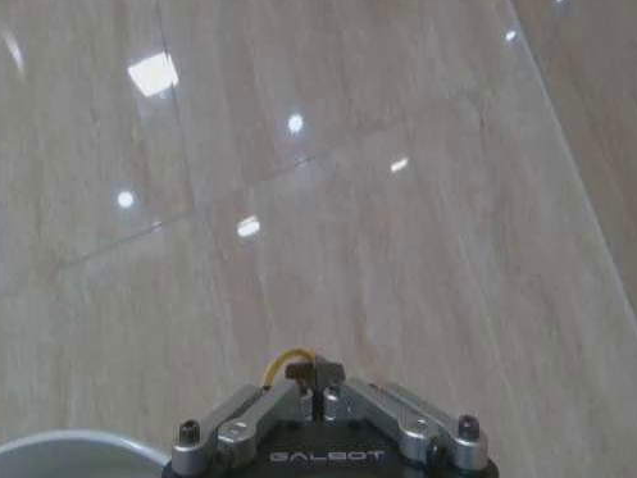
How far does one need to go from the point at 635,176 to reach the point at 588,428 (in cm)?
21.8

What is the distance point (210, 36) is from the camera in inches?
23.82

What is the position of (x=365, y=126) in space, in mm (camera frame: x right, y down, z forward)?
(62, -115, 563)

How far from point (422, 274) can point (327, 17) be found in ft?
1.001

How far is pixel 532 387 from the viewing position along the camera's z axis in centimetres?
49.7

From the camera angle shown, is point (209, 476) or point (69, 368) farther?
point (69, 368)

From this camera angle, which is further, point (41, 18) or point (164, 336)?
point (41, 18)

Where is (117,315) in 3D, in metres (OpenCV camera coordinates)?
(-0.272, 0.077, 0.537)

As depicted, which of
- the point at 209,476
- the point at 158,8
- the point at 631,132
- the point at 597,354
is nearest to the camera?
the point at 209,476

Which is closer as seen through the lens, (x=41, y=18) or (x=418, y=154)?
(x=418, y=154)

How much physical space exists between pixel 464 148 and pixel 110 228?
488 mm

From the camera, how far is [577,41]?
1.593ft

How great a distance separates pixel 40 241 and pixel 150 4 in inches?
12.32

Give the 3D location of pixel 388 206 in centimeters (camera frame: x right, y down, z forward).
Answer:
(9.0, -3.2, 54.3)

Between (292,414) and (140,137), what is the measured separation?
0.522 meters

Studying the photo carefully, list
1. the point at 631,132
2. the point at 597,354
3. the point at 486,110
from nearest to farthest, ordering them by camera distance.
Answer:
the point at 631,132
the point at 597,354
the point at 486,110

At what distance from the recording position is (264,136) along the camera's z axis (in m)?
0.569

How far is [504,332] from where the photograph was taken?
1.672ft

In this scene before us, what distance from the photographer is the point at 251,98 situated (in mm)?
581

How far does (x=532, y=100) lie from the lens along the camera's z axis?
55.4 cm

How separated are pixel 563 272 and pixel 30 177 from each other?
2.419ft

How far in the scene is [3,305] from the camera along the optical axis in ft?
1.807

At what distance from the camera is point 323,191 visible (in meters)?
0.551
